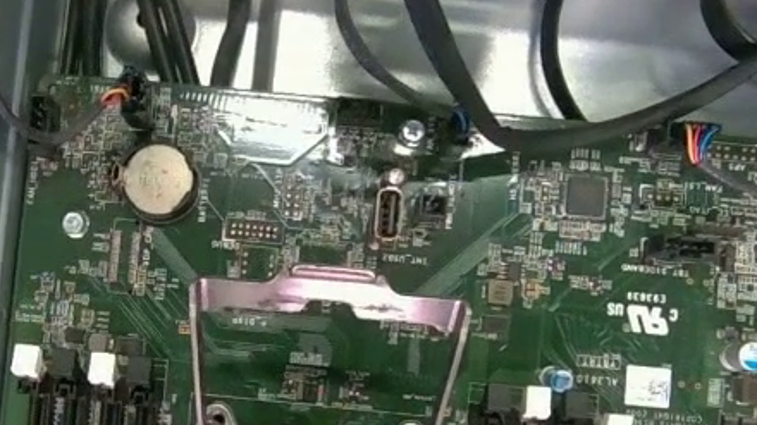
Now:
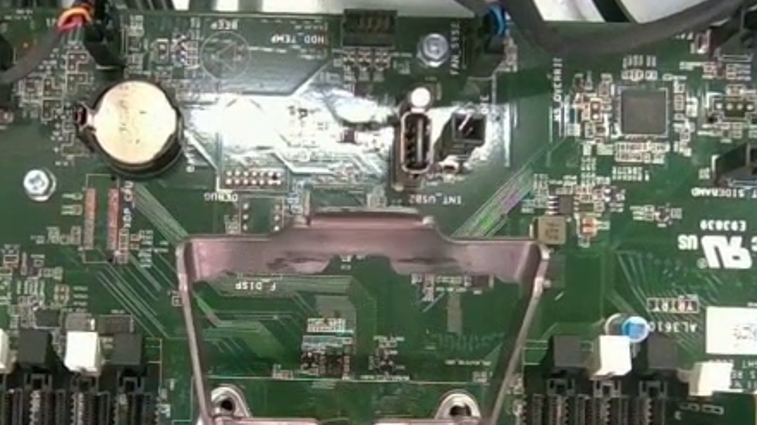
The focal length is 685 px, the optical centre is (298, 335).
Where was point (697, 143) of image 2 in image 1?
[629, 226]
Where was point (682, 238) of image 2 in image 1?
[610, 305]
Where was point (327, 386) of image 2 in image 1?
[303, 409]
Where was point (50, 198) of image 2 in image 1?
[83, 236]
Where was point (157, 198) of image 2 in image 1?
[172, 242]
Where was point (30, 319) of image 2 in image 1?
[60, 335]
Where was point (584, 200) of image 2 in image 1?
[530, 268]
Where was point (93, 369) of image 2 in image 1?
[110, 383]
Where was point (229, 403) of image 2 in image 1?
[221, 417]
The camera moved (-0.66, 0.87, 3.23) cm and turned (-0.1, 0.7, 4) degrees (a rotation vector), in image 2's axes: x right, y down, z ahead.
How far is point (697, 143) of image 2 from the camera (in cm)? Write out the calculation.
Match in image 1: (629, 226)
Lens distortion: small
Without the rotation = (629, 226) rotated by (0.1, -0.7, -4) degrees = (610, 203)
Shift in x = 610 - 697 = -87 px
Pixels from centre = 610 - 298 = 312 px
Depth = (focal length * move right - pixels from centre * move ahead) / shift = (685 * (-0.66) - 312 * 3.23) / (-87) = (-452.1 - 1007.76) / (-87) = -1459.86 / (-87) = 16.8 cm
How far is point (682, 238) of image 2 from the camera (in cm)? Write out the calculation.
Match in image 1: (610, 305)
Lens distortion: small
Without the rotation = (610, 305) rotated by (0.1, -0.7, -4) degrees = (597, 283)
Shift in x = 597 - 682 = -85 px
Pixels from centre = 597 - 298 = 299 px
Depth = (focal length * move right - pixels from centre * move ahead) / shift = (685 * (-0.66) - 299 * 3.23) / (-85) = (-452.1 - 965.77) / (-85) = -1417.87 / (-85) = 16.7 cm
